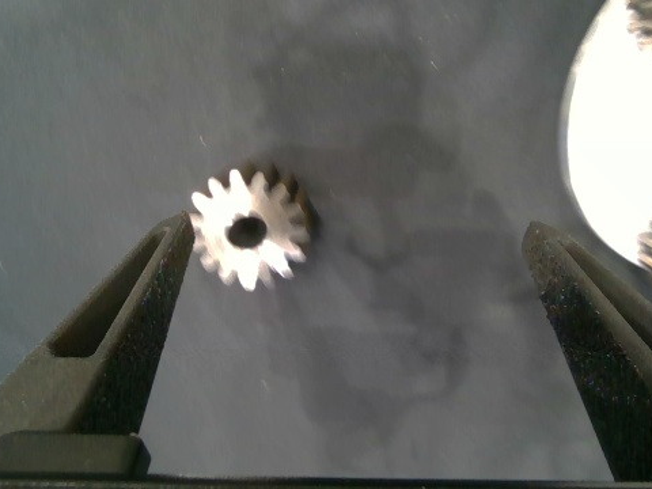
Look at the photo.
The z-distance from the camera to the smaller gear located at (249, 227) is 6.4 inches.
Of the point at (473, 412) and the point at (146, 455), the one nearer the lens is the point at (146, 455).
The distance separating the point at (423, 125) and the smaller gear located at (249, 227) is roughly 3.0 inches.
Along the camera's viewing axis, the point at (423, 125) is 6.7 inches out.
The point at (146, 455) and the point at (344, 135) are 5.2 inches apart.
